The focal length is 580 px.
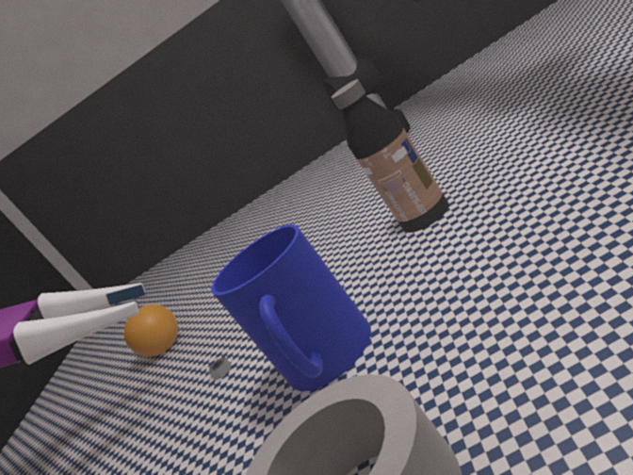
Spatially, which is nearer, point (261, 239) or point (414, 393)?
point (414, 393)

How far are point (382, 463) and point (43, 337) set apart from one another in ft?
1.23

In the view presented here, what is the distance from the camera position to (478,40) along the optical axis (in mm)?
1032

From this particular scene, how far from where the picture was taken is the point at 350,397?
32.9 centimetres

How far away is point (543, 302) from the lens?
1.218ft

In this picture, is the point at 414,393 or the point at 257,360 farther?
the point at 257,360

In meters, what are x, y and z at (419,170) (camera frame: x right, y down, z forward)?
(0.100, -0.065, 0.555)

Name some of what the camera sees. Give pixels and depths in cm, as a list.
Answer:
- mug (297, 307): 42.5 cm
- nut (219, 368): 56.7 cm
- bottle (390, 160): 54.3 cm

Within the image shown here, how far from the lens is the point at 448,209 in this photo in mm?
573

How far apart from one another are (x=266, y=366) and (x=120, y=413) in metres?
0.22

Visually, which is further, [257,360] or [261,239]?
[257,360]

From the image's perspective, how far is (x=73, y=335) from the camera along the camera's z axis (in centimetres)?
53.5

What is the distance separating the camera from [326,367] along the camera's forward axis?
0.44m

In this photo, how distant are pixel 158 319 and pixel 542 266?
469 millimetres

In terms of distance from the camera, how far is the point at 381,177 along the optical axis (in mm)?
554

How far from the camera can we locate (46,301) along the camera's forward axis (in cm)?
59.1

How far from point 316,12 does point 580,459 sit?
70.4 cm

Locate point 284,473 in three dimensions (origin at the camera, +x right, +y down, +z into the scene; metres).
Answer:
(-0.018, 0.134, 0.328)
